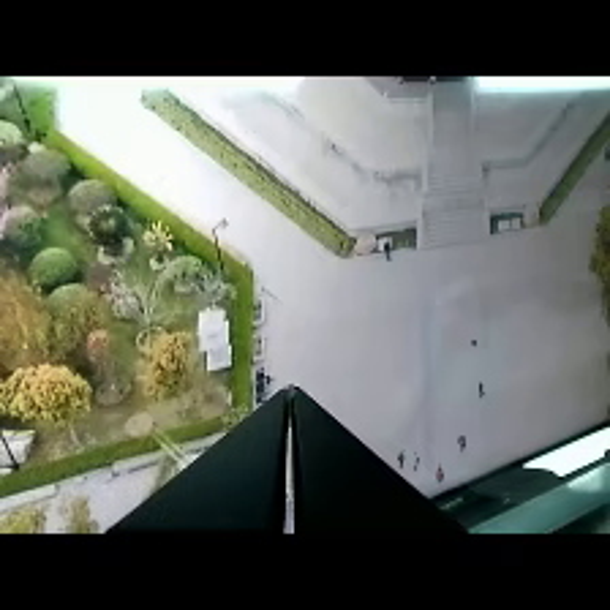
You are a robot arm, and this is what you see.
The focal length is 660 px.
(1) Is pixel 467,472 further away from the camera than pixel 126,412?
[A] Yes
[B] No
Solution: [A] Yes
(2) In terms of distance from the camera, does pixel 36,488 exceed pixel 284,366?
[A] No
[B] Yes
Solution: [A] No
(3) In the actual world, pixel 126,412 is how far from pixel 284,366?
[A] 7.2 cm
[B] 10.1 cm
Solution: [B] 10.1 cm
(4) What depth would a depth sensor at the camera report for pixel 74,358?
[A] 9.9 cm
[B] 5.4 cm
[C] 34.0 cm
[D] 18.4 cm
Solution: [C] 34.0 cm
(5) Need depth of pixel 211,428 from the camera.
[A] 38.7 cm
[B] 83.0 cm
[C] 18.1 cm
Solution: [A] 38.7 cm
